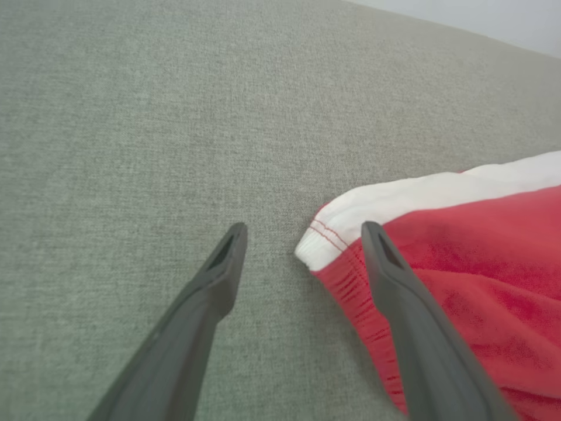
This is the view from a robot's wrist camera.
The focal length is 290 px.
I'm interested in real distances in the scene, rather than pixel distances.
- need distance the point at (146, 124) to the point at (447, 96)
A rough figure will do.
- 23 centimetres
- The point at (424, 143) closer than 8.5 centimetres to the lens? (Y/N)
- N
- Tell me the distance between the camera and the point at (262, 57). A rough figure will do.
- 21 centimetres
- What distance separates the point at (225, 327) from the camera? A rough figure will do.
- 12 centimetres
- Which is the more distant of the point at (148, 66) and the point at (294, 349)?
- The point at (148, 66)
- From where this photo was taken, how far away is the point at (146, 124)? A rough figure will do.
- 16 centimetres
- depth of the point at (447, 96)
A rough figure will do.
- 23 centimetres
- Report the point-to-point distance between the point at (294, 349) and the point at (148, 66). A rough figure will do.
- 18 centimetres
